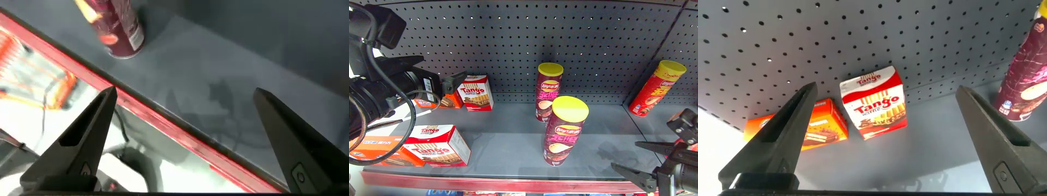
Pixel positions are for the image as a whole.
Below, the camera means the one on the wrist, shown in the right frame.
Guess how far the orange box near (821, 122) is from the lens.
A. 220 millimetres
B. 330 millimetres
C. 147 millimetres
B.
Say the depth of the red-and-white wafer box near (875, 103).
A. 571 millimetres
B. 302 millimetres
B.
Tell me if pixel (972, 102) is nearer to the camera than 50 millimetres.
A. Yes
B. No
B.
Work out how far pixel (989, 32) is from the camera's viewpoint.
A. 531 millimetres
B. 312 millimetres
B.
Is the gap between the camera and pixel (1026, 18) smaller than 100 millimetres?
A. Yes
B. No
B.
Estimate, in the real 3D scene, the distance from pixel (1026, 18) to the red-and-white wafer box near (875, 103).
A. 584 millimetres
B. 152 millimetres
C. 298 millimetres
C.
need distance the orange box near (821, 122) to pixel (972, 102)
A. 277 millimetres
B. 134 millimetres
C. 572 millimetres
D. 65 millimetres
A.
I need to know: is pixel (888, 72) over 130 millimetres from the camera?
A. No
B. Yes
B.
